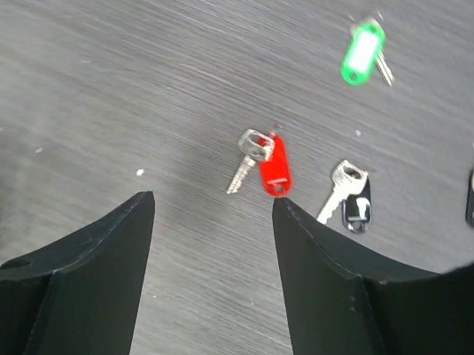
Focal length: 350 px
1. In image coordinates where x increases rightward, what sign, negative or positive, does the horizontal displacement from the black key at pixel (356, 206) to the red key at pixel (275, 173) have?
negative
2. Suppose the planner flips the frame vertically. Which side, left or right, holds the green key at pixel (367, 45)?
right
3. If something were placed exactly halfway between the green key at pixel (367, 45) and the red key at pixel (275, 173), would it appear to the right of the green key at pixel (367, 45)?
no
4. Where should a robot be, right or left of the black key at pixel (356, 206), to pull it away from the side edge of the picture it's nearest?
left
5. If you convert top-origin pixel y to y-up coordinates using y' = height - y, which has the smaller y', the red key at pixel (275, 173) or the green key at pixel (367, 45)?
the red key
